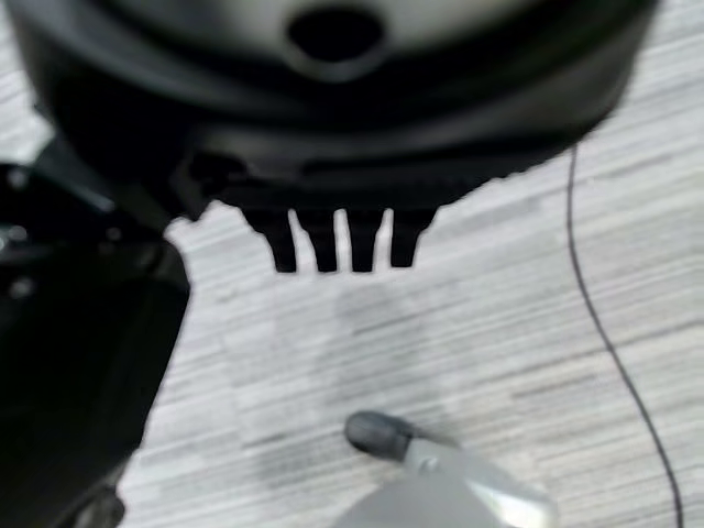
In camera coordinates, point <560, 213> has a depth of 23.2in.
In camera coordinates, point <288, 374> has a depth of 24.6in.
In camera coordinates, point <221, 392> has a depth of 25.3in.
